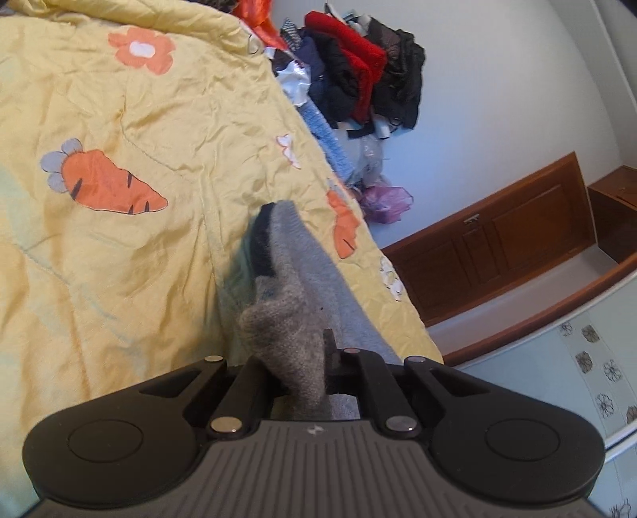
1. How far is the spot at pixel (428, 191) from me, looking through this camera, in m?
2.169 metres
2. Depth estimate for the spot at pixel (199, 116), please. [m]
0.274 metres
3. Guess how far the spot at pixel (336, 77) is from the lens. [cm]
126.6 centimetres
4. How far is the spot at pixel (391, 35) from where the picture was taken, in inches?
52.6 inches
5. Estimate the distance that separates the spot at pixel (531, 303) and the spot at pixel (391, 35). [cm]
231.3 centimetres
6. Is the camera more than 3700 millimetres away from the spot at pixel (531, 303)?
No
